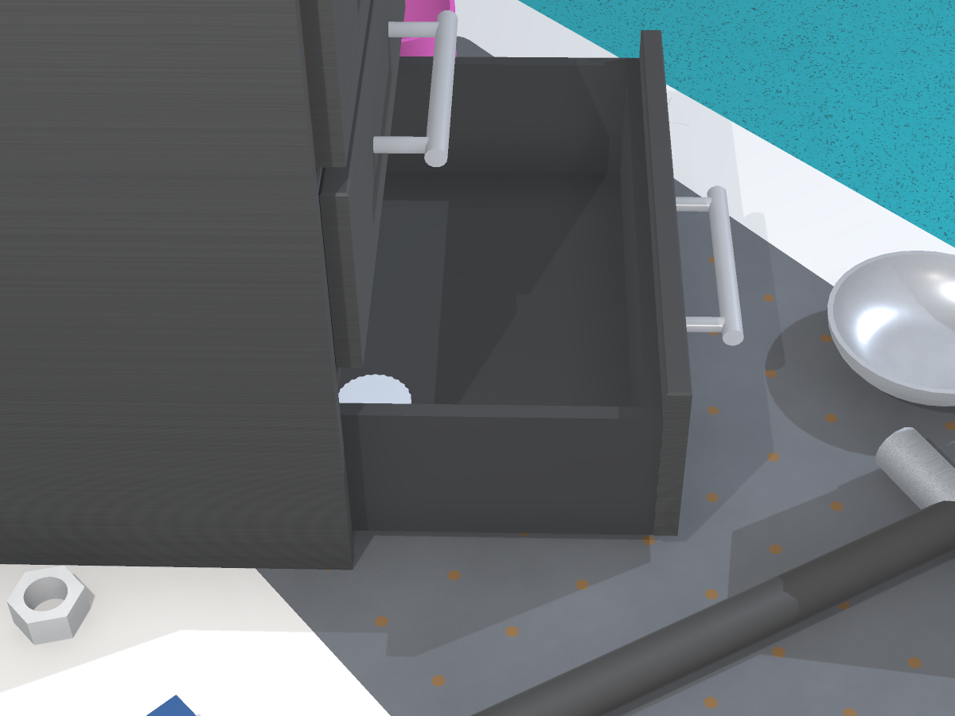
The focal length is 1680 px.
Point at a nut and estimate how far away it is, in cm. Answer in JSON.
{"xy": [43, 591], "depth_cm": 82.1}
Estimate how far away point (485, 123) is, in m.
1.024
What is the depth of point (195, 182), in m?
0.672
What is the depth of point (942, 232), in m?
2.101
